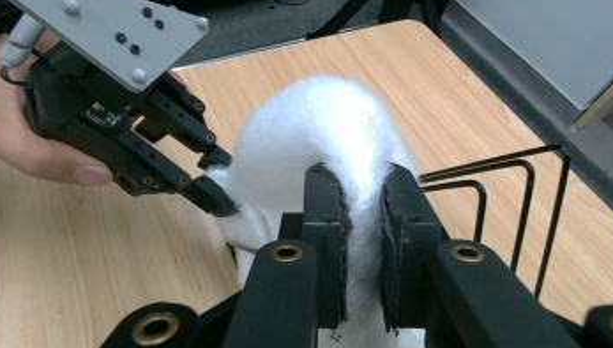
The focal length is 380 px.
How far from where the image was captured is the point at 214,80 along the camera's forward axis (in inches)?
17.25

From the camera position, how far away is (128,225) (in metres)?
0.330

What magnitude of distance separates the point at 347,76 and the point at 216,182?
10.41 inches

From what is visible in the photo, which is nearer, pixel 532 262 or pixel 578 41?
pixel 532 262

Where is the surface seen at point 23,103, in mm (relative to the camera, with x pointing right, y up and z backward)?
(-153, 38, -212)

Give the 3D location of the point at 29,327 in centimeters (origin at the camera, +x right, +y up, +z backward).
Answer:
(-19.6, -10.9, -27.9)

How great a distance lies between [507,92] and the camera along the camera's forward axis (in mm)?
1420

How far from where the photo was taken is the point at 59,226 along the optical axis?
0.323m

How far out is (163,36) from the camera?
185mm

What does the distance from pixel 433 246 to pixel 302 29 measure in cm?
160.2

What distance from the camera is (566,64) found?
1249mm

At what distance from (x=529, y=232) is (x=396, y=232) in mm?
346

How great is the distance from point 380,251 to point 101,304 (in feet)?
0.904

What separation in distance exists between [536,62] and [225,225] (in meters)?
1.453

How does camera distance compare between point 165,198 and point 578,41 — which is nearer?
point 165,198

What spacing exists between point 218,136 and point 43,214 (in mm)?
163

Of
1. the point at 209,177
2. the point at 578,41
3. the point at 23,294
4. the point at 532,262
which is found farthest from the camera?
the point at 578,41

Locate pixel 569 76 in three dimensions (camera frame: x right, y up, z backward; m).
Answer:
(0.895, 0.330, -1.253)

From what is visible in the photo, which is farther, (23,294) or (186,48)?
(23,294)

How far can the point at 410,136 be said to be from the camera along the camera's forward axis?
416 mm

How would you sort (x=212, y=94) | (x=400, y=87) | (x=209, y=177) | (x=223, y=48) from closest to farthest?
(x=209, y=177) → (x=212, y=94) → (x=400, y=87) → (x=223, y=48)

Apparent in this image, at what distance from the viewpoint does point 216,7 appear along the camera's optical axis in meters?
1.586

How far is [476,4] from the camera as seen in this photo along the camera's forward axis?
4.839 feet
